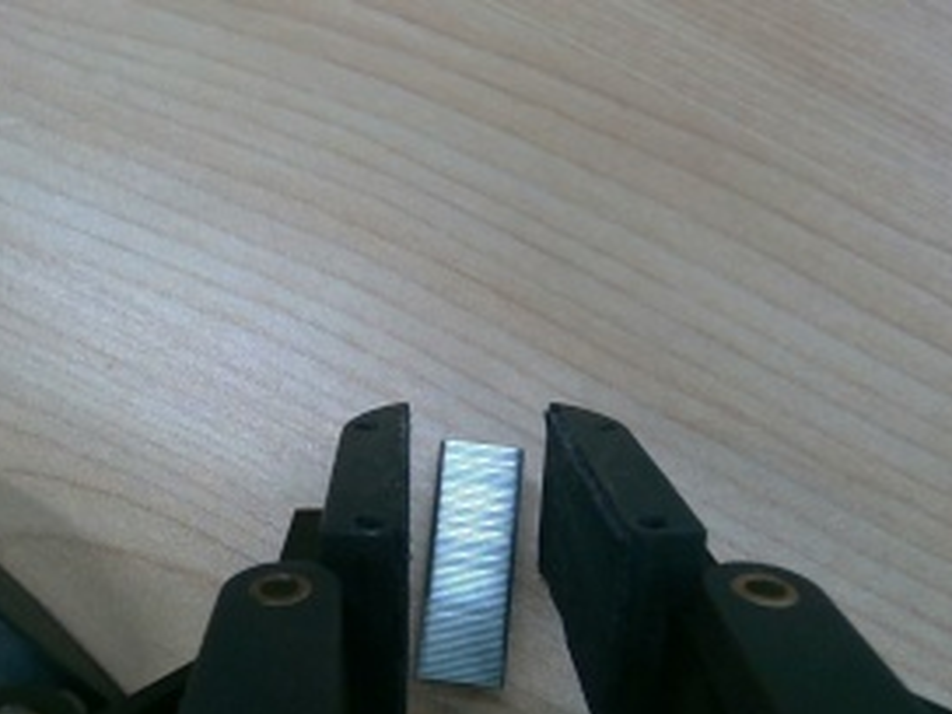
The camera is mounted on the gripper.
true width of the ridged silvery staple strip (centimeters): 1.1
